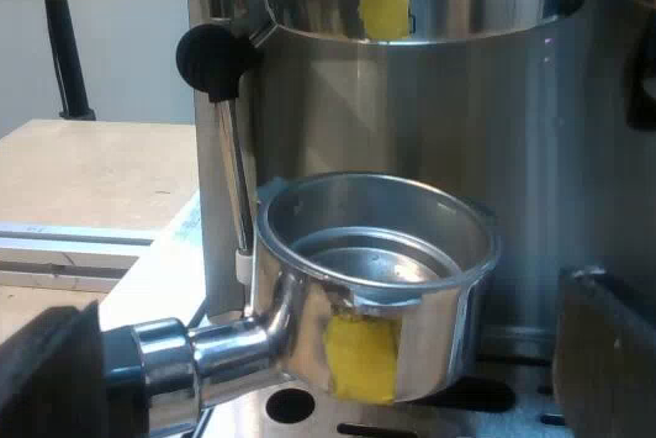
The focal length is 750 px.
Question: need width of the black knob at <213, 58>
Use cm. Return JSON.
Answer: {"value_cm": 2.7}

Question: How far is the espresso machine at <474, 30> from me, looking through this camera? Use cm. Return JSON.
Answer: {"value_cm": 18.9}

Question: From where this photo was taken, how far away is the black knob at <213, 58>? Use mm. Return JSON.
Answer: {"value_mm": 293}

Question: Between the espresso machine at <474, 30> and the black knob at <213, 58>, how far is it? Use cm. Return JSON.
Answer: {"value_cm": 13.1}

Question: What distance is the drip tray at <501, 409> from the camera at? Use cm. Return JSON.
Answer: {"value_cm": 28.4}

